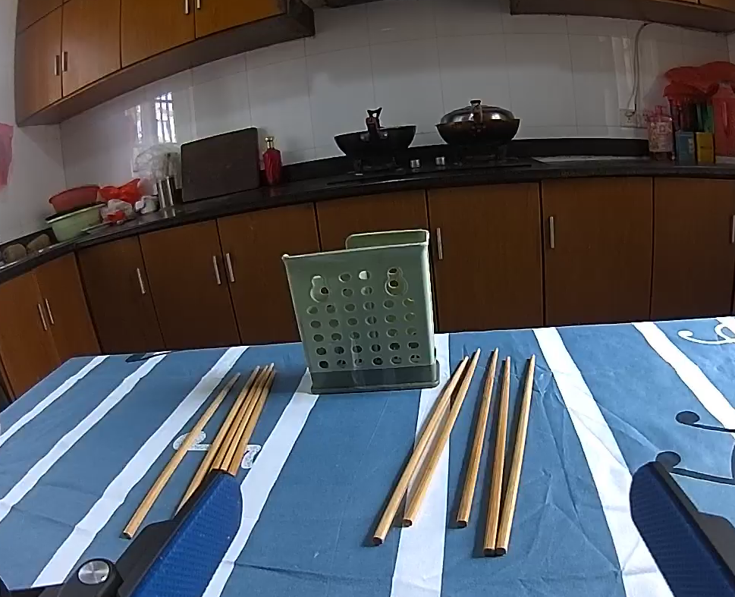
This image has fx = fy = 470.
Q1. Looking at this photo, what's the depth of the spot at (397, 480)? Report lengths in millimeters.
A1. ~324 mm

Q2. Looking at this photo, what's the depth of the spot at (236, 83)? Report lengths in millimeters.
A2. ~2071 mm

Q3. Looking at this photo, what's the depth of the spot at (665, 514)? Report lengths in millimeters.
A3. ~78 mm

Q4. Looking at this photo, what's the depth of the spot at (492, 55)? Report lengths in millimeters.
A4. ~1856 mm

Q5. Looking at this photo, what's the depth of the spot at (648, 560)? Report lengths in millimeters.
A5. ~203 mm

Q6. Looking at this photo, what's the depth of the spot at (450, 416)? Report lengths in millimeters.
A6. ~388 mm

